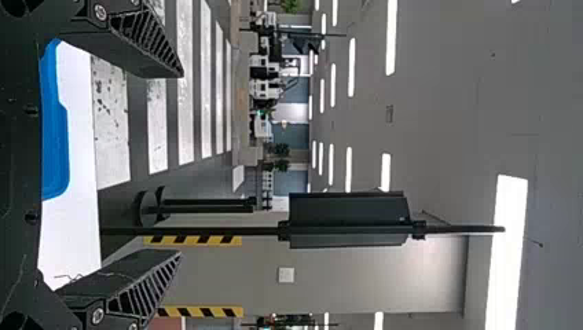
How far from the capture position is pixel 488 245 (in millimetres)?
2275

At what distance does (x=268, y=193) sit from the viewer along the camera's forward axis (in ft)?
39.156

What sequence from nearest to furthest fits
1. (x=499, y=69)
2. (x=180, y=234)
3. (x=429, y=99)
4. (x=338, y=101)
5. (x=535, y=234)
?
(x=180, y=234) → (x=535, y=234) → (x=499, y=69) → (x=429, y=99) → (x=338, y=101)

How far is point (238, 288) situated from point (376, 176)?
324.1 centimetres

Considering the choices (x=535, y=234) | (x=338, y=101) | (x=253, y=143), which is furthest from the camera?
(x=253, y=143)

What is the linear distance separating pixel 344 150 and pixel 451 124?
457.1 cm

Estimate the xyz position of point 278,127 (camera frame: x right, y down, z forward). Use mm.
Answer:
(-536, -1473, 11951)

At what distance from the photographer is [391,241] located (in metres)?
1.833

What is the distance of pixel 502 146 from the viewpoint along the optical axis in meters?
2.151

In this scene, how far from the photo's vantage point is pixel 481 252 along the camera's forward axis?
7.741 ft

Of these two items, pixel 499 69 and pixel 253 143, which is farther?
pixel 253 143

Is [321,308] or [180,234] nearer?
[180,234]

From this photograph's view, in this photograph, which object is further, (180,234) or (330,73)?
(330,73)

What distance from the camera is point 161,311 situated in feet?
8.127

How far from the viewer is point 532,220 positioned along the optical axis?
186.5 cm

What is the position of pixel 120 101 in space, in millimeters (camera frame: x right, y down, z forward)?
(-1195, -439, 2059)

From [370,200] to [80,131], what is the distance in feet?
5.089

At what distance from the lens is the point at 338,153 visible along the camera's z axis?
316.07 inches

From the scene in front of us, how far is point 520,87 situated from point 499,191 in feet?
2.435

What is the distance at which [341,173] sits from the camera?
25.004ft

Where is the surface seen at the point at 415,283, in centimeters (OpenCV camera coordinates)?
(106.7, 103.4, 254.4)

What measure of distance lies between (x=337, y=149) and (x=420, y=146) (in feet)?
15.426

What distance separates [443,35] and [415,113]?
3.034 ft
